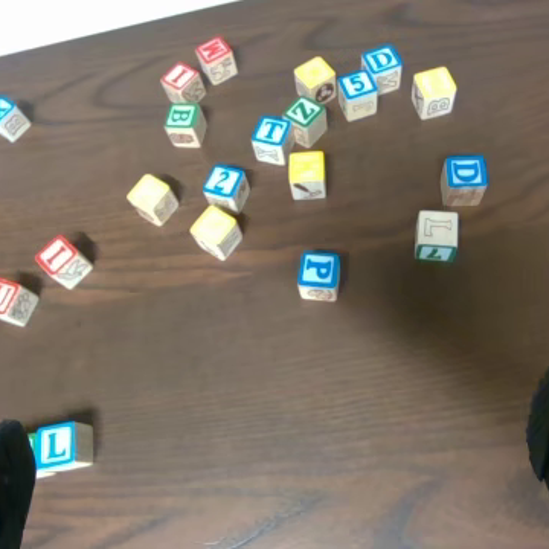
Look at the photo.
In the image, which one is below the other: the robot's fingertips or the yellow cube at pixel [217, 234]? The robot's fingertips
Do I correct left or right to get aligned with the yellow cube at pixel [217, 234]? Left
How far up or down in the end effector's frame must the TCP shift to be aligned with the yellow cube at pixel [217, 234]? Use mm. 72 mm down
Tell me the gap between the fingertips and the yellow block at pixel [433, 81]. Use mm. 432 mm
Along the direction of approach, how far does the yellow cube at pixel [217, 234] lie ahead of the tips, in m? 0.319 m
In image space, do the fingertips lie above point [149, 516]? Yes
